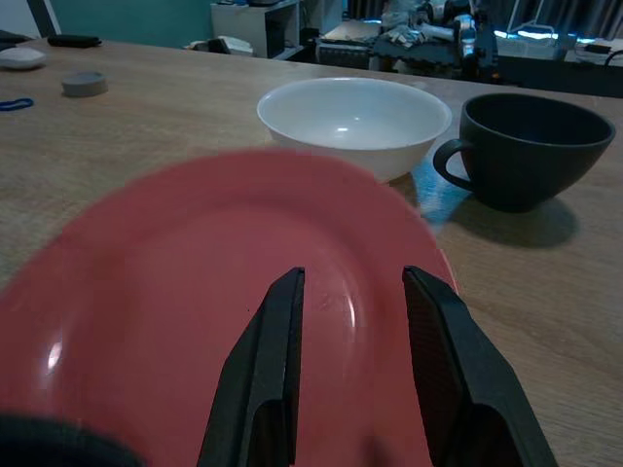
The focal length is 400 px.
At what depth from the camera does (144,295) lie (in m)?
0.20

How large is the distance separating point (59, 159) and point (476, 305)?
37.1cm

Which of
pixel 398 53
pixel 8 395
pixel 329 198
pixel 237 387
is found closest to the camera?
pixel 237 387

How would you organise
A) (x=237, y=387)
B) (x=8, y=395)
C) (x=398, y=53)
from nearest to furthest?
(x=237, y=387) < (x=8, y=395) < (x=398, y=53)

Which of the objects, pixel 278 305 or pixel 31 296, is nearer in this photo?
pixel 278 305

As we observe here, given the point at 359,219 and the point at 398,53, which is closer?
the point at 359,219

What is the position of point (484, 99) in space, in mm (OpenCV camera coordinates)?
(138, -107, 316)

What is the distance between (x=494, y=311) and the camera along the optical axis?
0.22 m

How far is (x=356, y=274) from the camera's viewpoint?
0.19 meters

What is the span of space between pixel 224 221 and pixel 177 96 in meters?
0.32

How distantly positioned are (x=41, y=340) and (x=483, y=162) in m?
0.28

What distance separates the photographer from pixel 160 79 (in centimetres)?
52.9

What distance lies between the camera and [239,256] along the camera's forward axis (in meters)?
0.21

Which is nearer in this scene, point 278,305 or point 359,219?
point 278,305

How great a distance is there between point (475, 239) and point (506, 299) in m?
0.06

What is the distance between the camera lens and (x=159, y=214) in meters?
0.23

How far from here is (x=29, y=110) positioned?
1.447ft

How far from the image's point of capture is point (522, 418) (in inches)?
2.46

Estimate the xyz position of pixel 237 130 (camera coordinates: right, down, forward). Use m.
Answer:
(-0.082, -0.108, 0.419)

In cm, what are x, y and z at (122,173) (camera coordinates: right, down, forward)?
(-17.1, -5.2, 34.9)

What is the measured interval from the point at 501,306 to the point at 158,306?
0.19 metres

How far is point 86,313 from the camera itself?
0.19 meters

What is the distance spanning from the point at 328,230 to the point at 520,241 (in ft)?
0.49
